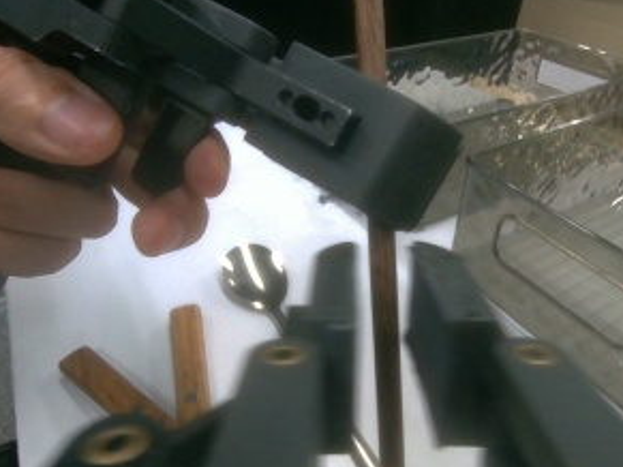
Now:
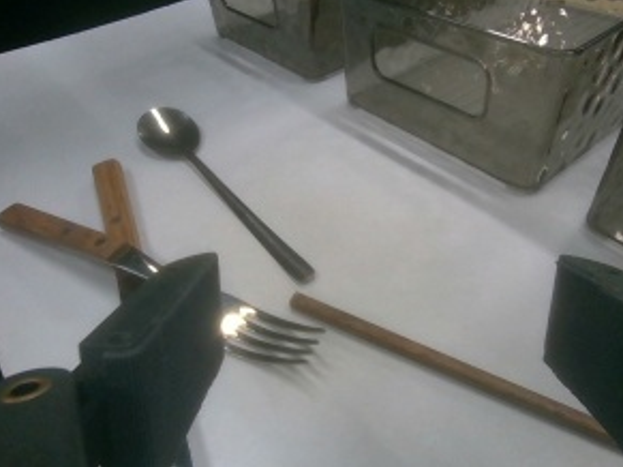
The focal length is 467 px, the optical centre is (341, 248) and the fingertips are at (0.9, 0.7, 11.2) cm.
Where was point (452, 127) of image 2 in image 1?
[581, 340]
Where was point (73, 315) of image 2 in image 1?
out of view
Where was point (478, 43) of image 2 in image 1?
out of view
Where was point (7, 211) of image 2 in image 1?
[73, 355]
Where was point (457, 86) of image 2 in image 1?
[601, 308]
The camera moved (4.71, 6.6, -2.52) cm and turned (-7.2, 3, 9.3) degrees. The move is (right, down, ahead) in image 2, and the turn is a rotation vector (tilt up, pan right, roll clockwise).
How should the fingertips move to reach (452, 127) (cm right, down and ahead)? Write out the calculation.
Match in image 1: (581, 340)
Lens distortion: small
Corrected for the turn = (581, 340) rotated by (7.2, -3, -9.3) degrees = (555, 243)
Shift in y = 243 - 127 = 116 px
Pixels from centre = 243 - 248 = -5 px
Depth = (focal length * move down - pixels from centre * move ahead) / shift = (467 * 6.6 - (-5) * (-2.52)) / 116 = (3082.2 - 12.6) / 116 = 3069.6 / 116 = 26.5 cm
Right of the camera = (x - centre x) * depth / focal length = (452 - 341) * 26.5 / 467 = 6.3 cm
Down from the camera = (y - centre y) * depth / focal length = (127 - 248) * 26.5 / 467 = -6.9 cm
From the fingertips = (right, down, depth) - fingertips = (6.3, -6.9, 26.5) - (0.9, 0.7, 11.2) = (5.4, -7.6, 15.3) cm
If I closed now, would that point be between the fingertips? no
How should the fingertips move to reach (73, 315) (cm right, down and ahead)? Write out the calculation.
Match in image 1: out of view, so can't triangulate
Depth by eye ~ 20.8 cm
Right of the camera = (x - centre x) * depth / focal length = (73 - 341) * 20.8 / 467 = -11.9 cm
Down from the camera = (y - centre y) * depth / focal length = (315 - 248) * 20.8 / 467 = 3.0 cm
From the fingertips = (right, down, depth) - fingertips = (-11.9, 3.0, 20.8) - (0.9, 0.7, 11.2) = (-12.8, 2.3, 9.6) cm
If I closed now, would that point be between the fingertips? no
